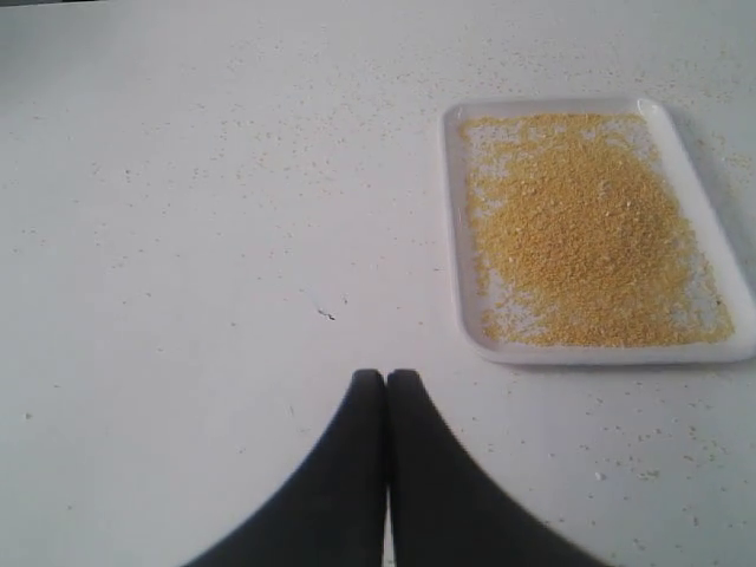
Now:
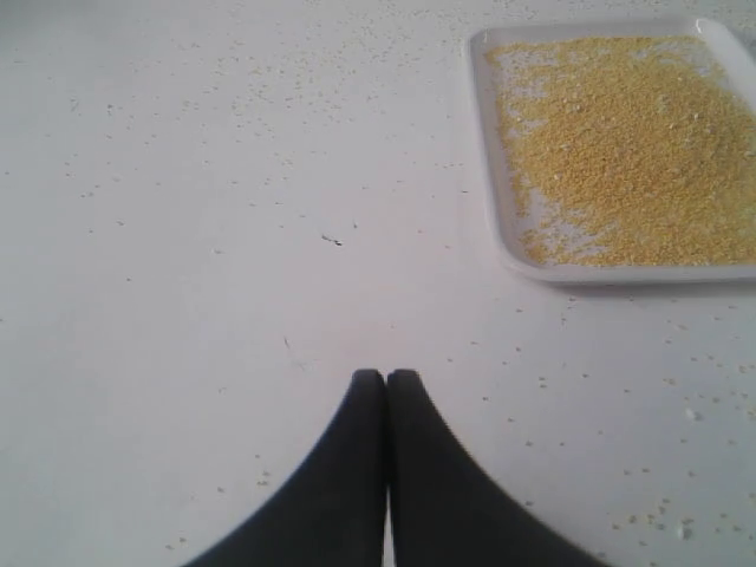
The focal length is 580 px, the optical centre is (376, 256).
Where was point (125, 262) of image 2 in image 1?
[155, 333]
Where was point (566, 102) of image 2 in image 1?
[523, 183]
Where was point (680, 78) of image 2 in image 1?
[621, 162]
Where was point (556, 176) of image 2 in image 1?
[511, 259]
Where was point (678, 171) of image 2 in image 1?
[608, 259]
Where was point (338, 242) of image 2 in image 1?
[331, 317]
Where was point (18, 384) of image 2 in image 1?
[78, 445]
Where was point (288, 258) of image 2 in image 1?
[291, 331]
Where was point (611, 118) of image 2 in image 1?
[559, 203]
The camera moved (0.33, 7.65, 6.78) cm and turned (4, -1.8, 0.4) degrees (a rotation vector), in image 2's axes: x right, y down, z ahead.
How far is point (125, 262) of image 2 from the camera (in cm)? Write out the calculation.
In image 1: (155, 333)
Lens distortion: small
Without the rotation = (155, 333) rotated by (-4, 1.8, -0.4) degrees = (174, 375)
Parallax in y = 375 - 262 = 113 px
Pixels from centre = 375 - 256 = 119 px
Depth = (focal length · move down - pixels from centre · move ahead) / parallax = (580 · 7.65 - 119 · 6.78) / 113 = (4437 - 806.82) / 113 = 3630.18 / 113 = 32.1 cm
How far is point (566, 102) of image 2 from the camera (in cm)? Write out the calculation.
In image 1: (523, 183)
Lens distortion: small
Without the rotation = (523, 183) rotated by (-4, 1.8, -0.4) degrees = (541, 222)
Parallax in y = 222 - 102 = 120 px
Pixels from centre = 222 - 256 = -34 px
Depth = (focal length · move down - pixels from centre · move ahead) / parallax = (580 · 7.65 - (-34) · 6.78) / 120 = (4437 - (-230.52)) / 120 = 4667.52 / 120 = 38.9 cm
